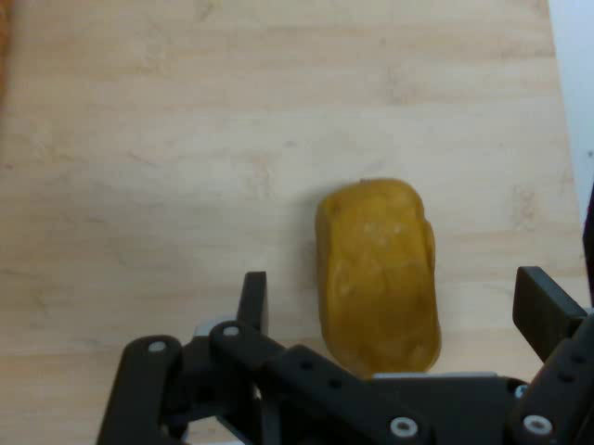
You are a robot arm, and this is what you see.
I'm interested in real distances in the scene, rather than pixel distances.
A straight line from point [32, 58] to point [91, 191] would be 7.7 cm long.
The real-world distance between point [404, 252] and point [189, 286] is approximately 10.4 cm.
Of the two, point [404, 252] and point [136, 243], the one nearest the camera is point [404, 252].
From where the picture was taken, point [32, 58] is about 28.9 cm away.
